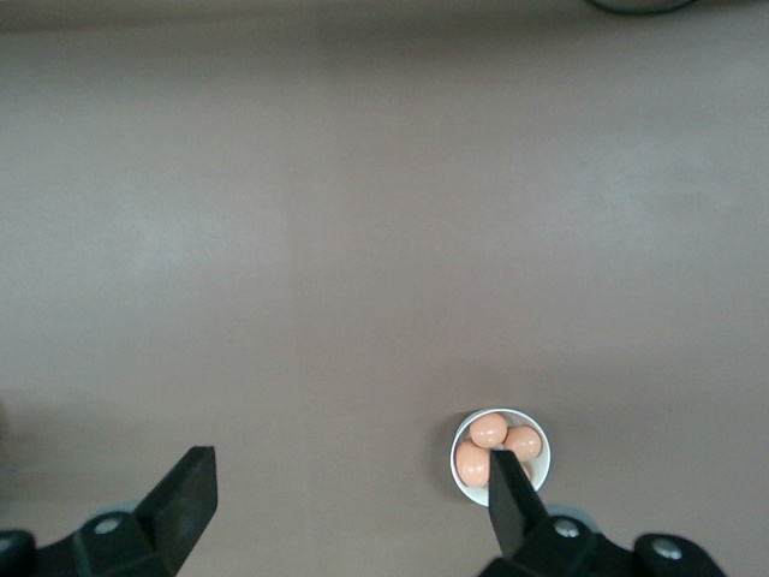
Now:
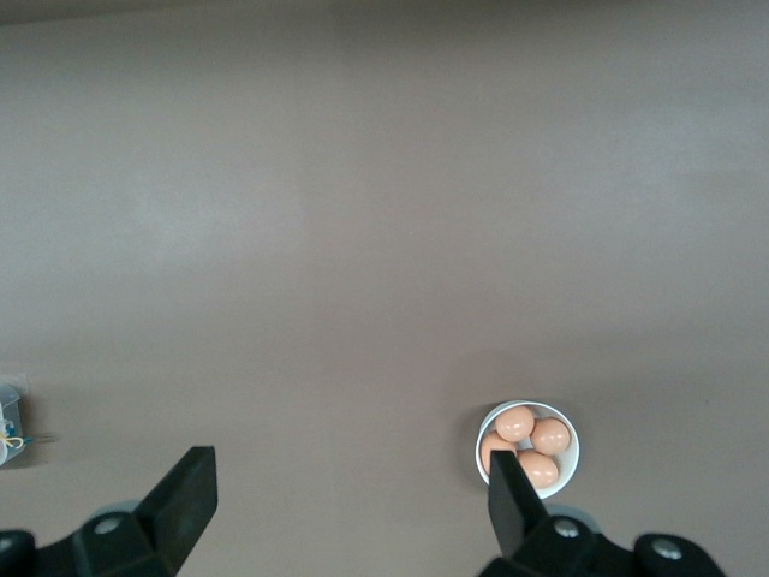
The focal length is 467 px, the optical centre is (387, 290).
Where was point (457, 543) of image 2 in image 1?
[431, 553]
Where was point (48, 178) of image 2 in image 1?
[31, 183]
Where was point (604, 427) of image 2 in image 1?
[575, 435]
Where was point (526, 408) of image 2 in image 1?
[500, 415]
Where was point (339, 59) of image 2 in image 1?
[324, 78]
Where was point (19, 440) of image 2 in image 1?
out of view
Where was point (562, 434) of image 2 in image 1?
[534, 441]
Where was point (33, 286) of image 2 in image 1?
[9, 290]
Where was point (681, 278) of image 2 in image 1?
[645, 292]
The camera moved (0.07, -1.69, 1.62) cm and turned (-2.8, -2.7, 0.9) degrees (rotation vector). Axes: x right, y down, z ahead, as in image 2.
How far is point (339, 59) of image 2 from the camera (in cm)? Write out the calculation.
Match in image 1: (324, 78)
Lens distortion: small
With the camera's turn undone = (324, 78) rotated by (2.8, 2.7, -0.9) degrees = (342, 52)
Disparity in y = 52 - 59 = -7 px, too small to triangulate
Depth ≈ 54.1 cm
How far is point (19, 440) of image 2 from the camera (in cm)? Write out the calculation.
Match in image 1: out of view, so can't triangulate
Depth ≈ 57.7 cm
